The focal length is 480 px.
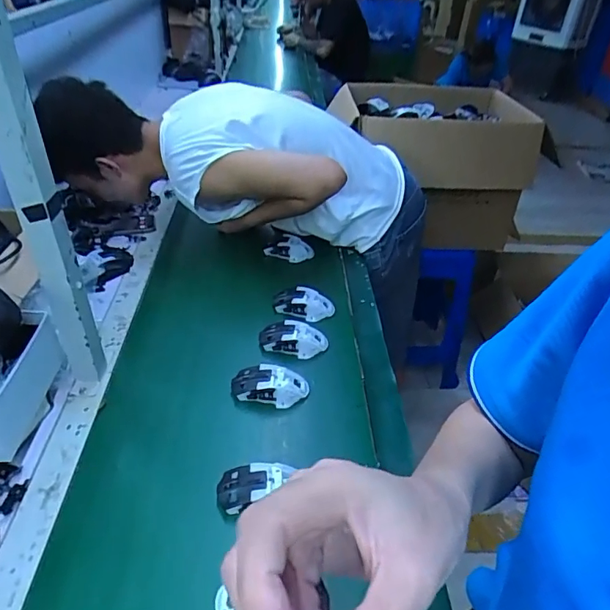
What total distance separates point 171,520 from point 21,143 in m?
0.513

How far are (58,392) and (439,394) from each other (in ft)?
4.380

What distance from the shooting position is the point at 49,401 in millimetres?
701

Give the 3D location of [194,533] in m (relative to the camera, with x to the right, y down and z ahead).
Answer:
(-0.154, 0.319, 0.674)

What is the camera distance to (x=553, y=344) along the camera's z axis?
30.0cm

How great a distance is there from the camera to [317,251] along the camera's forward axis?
3.466ft

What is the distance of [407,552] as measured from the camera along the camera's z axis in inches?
7.08

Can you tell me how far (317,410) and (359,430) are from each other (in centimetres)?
7.0

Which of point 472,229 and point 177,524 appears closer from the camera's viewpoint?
point 177,524

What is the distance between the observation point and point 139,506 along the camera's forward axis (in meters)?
0.673

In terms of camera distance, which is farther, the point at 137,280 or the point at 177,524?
the point at 137,280

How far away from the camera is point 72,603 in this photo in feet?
1.977

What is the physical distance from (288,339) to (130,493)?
0.324 metres

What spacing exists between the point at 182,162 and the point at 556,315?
74.1 centimetres

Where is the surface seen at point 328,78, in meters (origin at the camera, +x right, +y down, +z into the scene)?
(0.114, -1.084, 2.306)

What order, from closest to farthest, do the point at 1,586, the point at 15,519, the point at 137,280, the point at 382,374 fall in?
the point at 1,586 < the point at 15,519 < the point at 382,374 < the point at 137,280

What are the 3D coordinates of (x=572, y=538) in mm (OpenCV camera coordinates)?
(126, 109, 226)

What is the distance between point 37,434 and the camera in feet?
2.223

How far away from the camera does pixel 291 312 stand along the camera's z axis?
0.884m

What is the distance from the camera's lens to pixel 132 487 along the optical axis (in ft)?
2.223

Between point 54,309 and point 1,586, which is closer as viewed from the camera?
point 1,586

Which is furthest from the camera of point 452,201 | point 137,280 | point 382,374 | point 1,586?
point 452,201

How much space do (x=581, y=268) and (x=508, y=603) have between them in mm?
194
